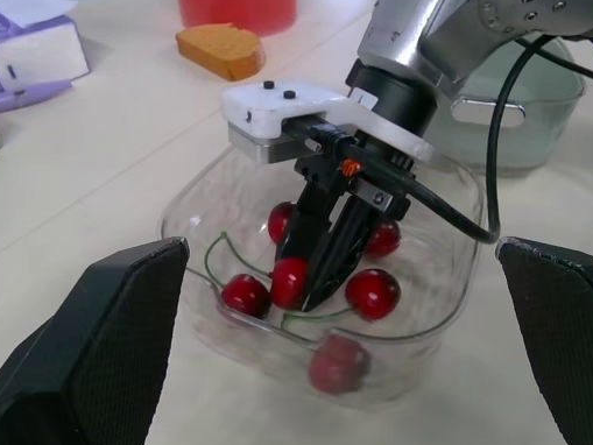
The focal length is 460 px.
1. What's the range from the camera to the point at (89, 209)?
35.0 cm
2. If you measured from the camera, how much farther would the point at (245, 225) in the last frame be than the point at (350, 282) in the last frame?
5.5 cm
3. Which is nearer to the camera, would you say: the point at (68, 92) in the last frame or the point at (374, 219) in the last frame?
the point at (374, 219) in the last frame
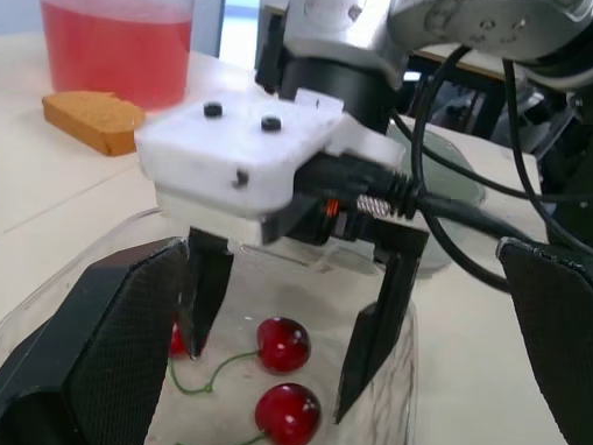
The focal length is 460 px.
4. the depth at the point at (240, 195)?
12.0 cm
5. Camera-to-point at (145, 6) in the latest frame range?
49.2 cm
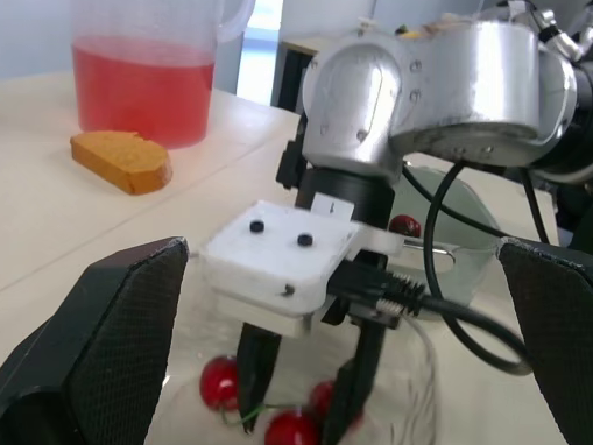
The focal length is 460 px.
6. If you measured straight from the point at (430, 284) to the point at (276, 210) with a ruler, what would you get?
11.3 cm
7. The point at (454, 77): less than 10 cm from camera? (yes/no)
no
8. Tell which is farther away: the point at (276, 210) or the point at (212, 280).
the point at (276, 210)
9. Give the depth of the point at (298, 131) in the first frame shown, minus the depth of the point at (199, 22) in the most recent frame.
-33.6 cm
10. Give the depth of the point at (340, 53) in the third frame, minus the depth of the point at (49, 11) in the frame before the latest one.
-27.4 cm
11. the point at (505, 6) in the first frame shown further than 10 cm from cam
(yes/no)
yes
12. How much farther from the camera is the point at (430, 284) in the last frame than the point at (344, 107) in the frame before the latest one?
7.8 cm
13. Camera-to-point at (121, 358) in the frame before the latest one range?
6.8 cm
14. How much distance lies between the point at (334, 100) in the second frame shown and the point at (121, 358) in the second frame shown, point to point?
13.4 cm
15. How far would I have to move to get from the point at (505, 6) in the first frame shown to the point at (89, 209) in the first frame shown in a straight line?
30.6 cm
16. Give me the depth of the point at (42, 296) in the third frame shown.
31.5 cm
